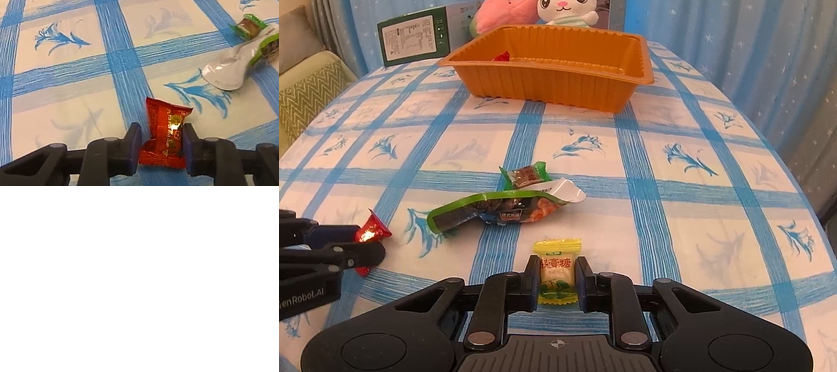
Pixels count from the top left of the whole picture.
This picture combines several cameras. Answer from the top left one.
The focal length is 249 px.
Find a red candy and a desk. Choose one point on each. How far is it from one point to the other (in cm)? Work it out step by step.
Red candy: pixel (165, 134), depth ≈ 14.6 cm
Desk: pixel (42, 70), depth ≈ 21.0 cm
Gap in the image plane ≈ 11.8 cm
Depth gap = 21.0 - 14.6 = 6.4 cm
Total distance = sqrt(gap in the image plane^2 + depth gap^2) = sqrt(11.8^2 + 6.4^2) = 13.4 cm
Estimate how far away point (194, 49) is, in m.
0.233
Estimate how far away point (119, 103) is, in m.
0.190
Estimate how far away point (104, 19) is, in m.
0.260
